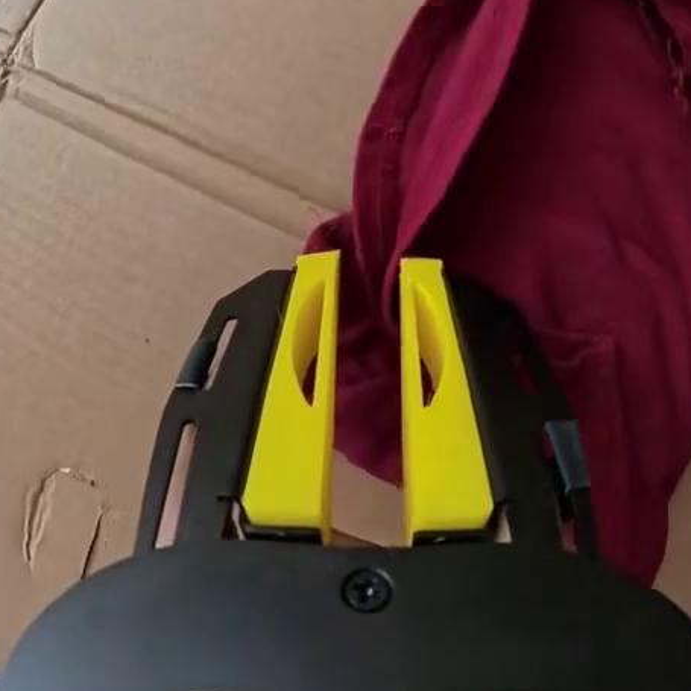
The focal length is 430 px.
distance camera the spot at column 377, row 208
(Unit: cm)
25.8
Say the depth of the spot at column 122, row 398. (Unit: cm)
28.6
From the camera, how far is the spot at column 533, row 193 in cm?
26.8
Would you say the spot at column 211, row 32 is behind the spot at column 588, row 357, depth-wise, from the camera's view?
no
Based on this photo, what's the distance between the spot at column 347, row 56 and the spot at column 122, row 398 in cm?
29.0
If I'm looking through this camera, how far away is the spot at column 460, row 265 in cm?
27.1
depth of the spot at column 347, row 56
(Unit: cm)
25.1
